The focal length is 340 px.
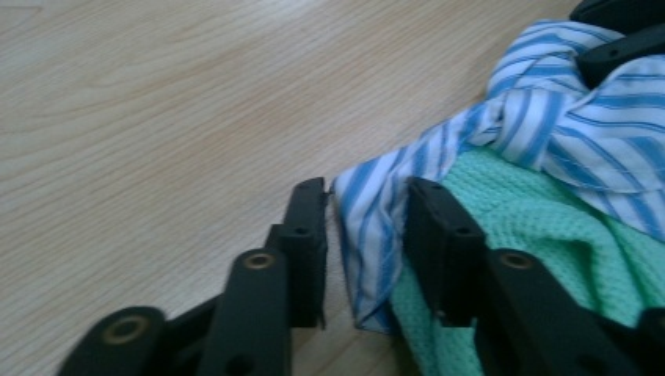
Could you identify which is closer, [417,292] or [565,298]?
[565,298]

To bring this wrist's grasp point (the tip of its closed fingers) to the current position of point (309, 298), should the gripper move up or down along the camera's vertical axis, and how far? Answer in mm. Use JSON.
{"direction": "down", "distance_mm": 17}

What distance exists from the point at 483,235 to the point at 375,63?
0.093 meters

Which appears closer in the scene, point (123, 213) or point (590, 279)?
point (590, 279)

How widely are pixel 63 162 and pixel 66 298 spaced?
47 mm

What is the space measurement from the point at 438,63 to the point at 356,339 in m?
0.110

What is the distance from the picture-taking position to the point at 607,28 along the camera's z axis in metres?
0.129

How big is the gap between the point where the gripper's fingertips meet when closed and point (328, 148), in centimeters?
2.7

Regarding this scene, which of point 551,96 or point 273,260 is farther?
point 551,96

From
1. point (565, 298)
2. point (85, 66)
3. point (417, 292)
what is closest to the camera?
point (565, 298)

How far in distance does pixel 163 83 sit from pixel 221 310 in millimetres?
107

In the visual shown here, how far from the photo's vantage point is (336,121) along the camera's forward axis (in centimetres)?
12.8

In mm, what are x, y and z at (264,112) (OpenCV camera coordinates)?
(-26, -29, 128)

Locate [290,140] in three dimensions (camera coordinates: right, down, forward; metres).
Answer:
(-0.015, -0.018, 0.124)

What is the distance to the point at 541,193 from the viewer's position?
94mm

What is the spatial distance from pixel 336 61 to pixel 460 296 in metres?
0.102

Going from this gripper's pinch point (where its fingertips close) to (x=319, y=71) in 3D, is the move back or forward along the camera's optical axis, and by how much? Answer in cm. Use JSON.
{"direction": "forward", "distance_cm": 2.2}

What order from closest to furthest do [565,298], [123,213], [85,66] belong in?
[565,298] < [123,213] < [85,66]

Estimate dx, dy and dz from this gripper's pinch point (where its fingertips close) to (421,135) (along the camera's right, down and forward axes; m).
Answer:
(0.023, -0.027, 0.012)

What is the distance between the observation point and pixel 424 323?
8.3 centimetres

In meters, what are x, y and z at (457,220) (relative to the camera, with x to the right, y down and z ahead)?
(0.027, 0.007, 0.073)

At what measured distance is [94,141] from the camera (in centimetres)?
12.1

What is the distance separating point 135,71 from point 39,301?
8.7 centimetres

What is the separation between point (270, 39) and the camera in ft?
0.461

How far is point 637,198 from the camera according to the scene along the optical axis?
0.300 feet

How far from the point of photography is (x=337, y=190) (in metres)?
0.094

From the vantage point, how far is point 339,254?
93 millimetres
